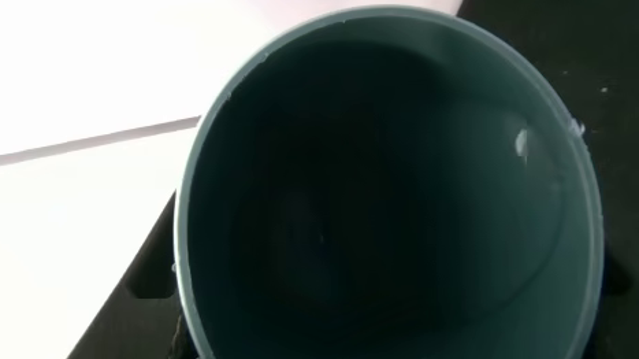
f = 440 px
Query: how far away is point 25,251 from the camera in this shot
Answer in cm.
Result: 35.0 cm
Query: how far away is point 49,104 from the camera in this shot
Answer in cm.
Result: 26.3 cm
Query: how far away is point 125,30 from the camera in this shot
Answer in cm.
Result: 24.8 cm
